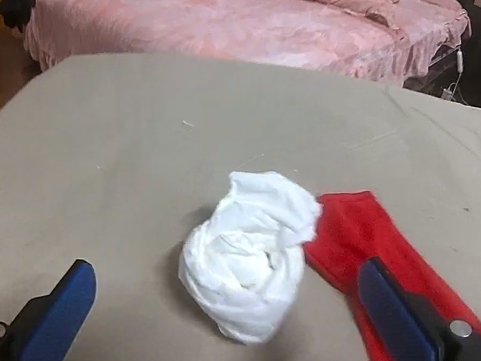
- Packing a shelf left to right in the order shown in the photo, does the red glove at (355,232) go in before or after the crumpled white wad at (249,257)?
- after
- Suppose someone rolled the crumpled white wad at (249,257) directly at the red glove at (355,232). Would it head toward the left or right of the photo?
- right
